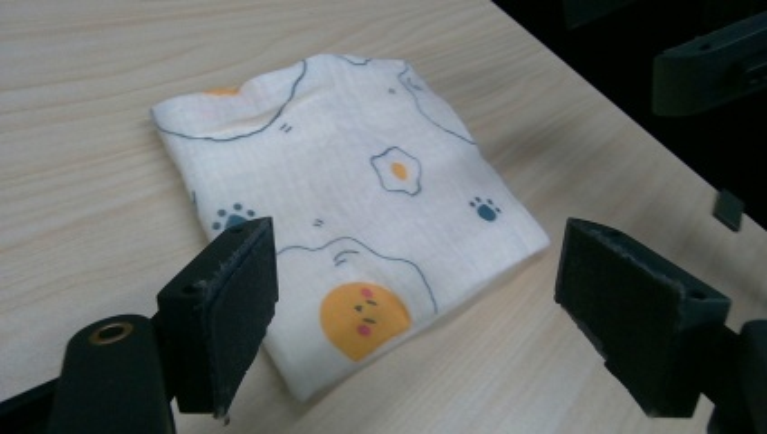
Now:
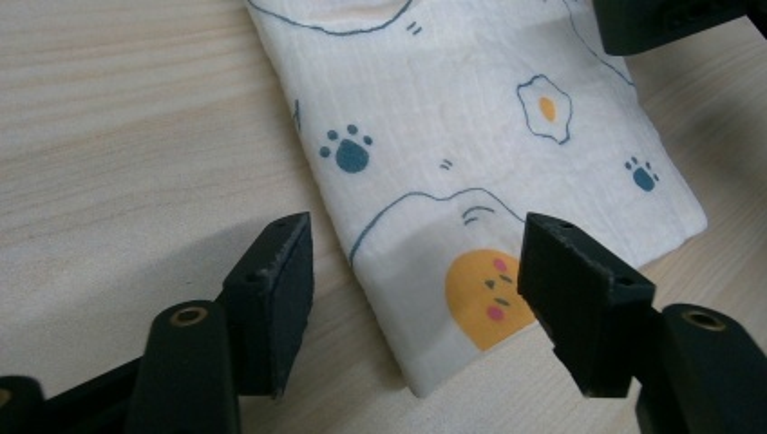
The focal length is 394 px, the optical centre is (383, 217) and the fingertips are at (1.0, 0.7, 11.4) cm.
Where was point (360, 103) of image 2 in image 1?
[244, 187]
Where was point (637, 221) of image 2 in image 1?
[482, 245]
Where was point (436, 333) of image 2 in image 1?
[312, 350]
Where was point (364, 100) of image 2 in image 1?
[247, 184]
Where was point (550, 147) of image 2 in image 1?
[402, 199]
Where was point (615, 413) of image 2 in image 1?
[485, 401]
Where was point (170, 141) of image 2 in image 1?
[97, 234]
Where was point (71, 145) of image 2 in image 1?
[16, 246]
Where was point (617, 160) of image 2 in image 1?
[463, 201]
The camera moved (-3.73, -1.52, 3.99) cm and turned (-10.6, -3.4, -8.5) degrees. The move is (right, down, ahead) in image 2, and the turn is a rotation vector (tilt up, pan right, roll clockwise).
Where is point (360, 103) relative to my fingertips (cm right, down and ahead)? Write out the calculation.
Match in image 1: (244, 187)
Lens distortion: small
With the camera's turn undone = (244, 187) rotated by (10.6, 3.4, 8.5) degrees = (277, 94)
Parallax in x = 277 - 360 = -83 px
Pixels from centre = 277 - 383 = -106 px
Depth = (focal length * move right - pixels from centre * move ahead) / parallax = (394 * (-3.73) - (-106) * 3.99) / (-83) = (-1469.62 - (-422.94)) / (-83) = -1046.68 / (-83) = 12.6 cm
Right of the camera = (x - centre x) * depth / focal length = (360 - 383) * 12.6 / 394 = -0.7 cm
Down from the camera = (y - centre y) * depth / focal length = (103 - 217) * 12.6 / 394 = -3.6 cm
From the fingertips = (right, down, depth) - fingertips = (-0.7, -3.6, 12.6) - (1.0, 0.7, 11.4) = (-1.7, -4.3, 1.2) cm
If I closed now, would that point be between the fingertips? no
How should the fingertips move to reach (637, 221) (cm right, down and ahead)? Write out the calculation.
Match in image 1: (482, 245)
Lens distortion: small
With the camera's turn undone = (482, 245) rotated by (10.6, 3.4, 8.5) degrees = (507, 188)
Parallax in x = 507 - 637 = -130 px
Pixels from centre = 507 - 383 = 124 px
Depth = (focal length * move right - pixels from centre * move ahead) / parallax = (394 * (-3.73) - 124 * 3.99) / (-130) = (-1469.62 - 494.76) / (-130) = -1964.38 / (-130) = 15.1 cm
Right of the camera = (x - centre x) * depth / focal length = (637 - 383) * 15.1 / 394 = 9.7 cm
Down from the camera = (y - centre y) * depth / focal length = (221 - 217) * 15.1 / 394 = 0.2 cm
From the fingertips = (right, down, depth) - fingertips = (9.7, 0.2, 15.1) - (1.0, 0.7, 11.4) = (8.7, -0.5, 3.7) cm
If I closed now, would that point be between the fingertips? no
